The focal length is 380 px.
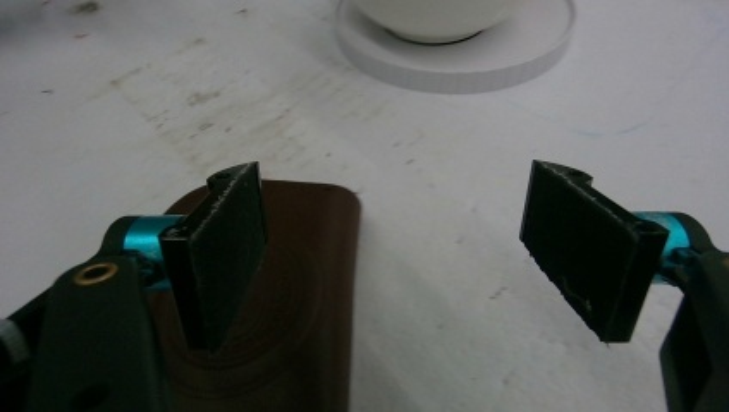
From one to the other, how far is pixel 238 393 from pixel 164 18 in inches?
12.76

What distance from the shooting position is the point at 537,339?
137mm

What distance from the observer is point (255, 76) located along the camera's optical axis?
25.5cm

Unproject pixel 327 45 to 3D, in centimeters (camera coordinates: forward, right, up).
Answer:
(27.0, -2.6, 11.6)

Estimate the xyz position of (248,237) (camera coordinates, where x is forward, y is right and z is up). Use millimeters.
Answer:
(99, -31, -9)

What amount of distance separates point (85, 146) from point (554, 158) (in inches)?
10.57

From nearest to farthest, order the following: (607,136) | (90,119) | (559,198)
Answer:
(559,198) → (607,136) → (90,119)

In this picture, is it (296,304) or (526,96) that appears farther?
(526,96)

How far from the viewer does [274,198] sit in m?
0.171

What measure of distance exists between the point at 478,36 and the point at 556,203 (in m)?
0.183

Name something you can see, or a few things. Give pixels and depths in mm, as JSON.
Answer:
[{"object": "pouch", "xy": [301, 301], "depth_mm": 142}]

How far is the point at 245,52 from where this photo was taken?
0.898 ft

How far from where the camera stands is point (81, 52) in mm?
296

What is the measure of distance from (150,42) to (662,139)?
13.96 inches

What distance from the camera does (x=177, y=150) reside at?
0.216 m

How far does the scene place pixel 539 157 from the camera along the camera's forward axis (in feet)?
0.625

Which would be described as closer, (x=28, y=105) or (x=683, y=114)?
(x=683, y=114)

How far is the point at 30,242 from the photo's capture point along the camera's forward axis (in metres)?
0.185
